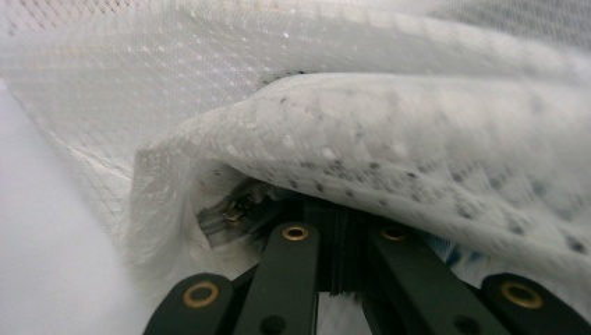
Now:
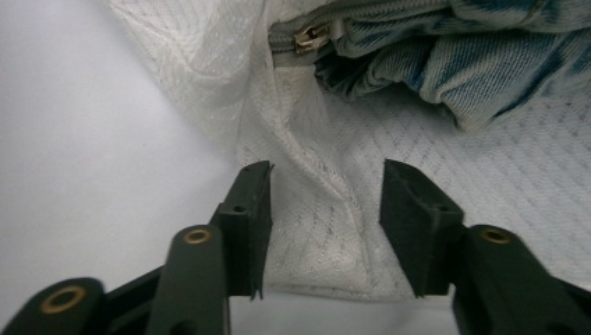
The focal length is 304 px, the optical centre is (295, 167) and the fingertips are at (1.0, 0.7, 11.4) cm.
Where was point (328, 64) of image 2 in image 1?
[263, 234]
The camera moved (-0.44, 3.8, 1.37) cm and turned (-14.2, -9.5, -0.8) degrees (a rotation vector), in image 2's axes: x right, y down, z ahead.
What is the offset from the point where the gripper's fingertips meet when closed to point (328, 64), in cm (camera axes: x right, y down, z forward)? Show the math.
Match in image 1: (263, 234)
Lens distortion: small
Corrected for the turn = (263, 234) rotated by (14.2, 9.5, 0.8) degrees = (314, 157)
Parallax in y = 157 - 64 = 93 px
Pixels from centre = 157 - 167 = -10 px
Depth = (focal length × move down - pixels from centre × move ahead) / parallax = (304 × 3.8 - (-10) × 1.37) / 93 = (1155.2 - (-13.7)) / 93 = 1168.9 / 93 = 12.6 cm
Right of the camera = (x - centre x) × depth / focal length = (328 - 295) × 12.6 / 304 = 1.4 cm
Down from the camera = (y - centre y) × depth / focal length = (64 - 167) × 12.6 / 304 = -4.3 cm
From the fingertips = (right, down, depth) - fingertips = (1.4, -4.3, 12.6) - (1.0, 0.7, 11.4) = (0.4, -5.0, 1.2) cm
Is that point where the fingertips would close? no
